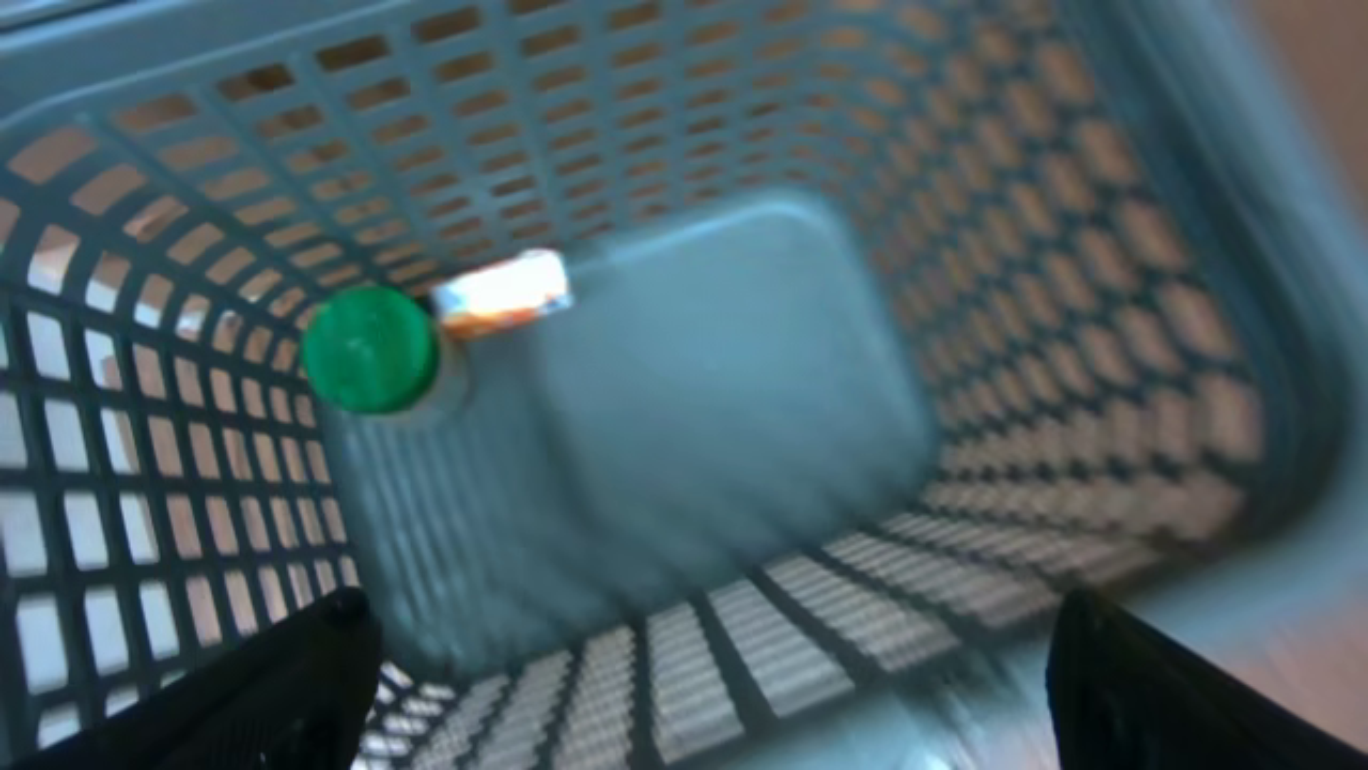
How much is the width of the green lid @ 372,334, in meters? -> About 0.067 m.
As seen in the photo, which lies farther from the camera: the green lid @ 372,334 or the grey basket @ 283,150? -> The farther one is the green lid.
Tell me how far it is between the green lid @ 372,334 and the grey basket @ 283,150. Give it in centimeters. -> Straight line: 10.2 cm.
